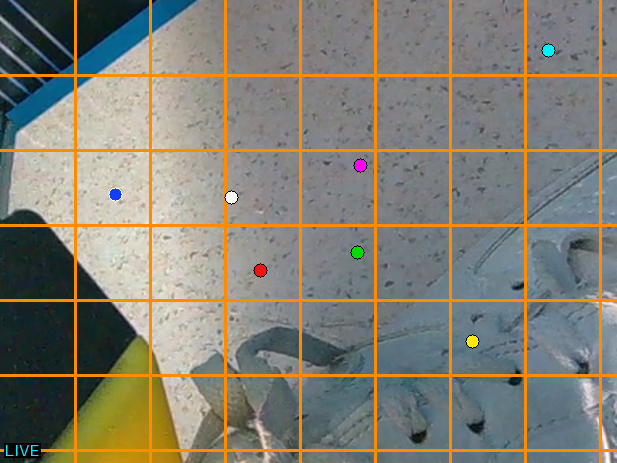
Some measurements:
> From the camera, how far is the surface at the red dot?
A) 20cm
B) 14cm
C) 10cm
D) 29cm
D
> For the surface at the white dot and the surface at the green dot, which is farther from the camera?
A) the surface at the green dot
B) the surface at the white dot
B
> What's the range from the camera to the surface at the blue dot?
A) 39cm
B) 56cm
A
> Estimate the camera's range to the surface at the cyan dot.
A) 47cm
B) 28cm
B
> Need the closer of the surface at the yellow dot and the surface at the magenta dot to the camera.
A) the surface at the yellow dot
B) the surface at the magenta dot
A
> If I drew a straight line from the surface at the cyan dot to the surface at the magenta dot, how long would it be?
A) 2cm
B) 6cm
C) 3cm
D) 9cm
D
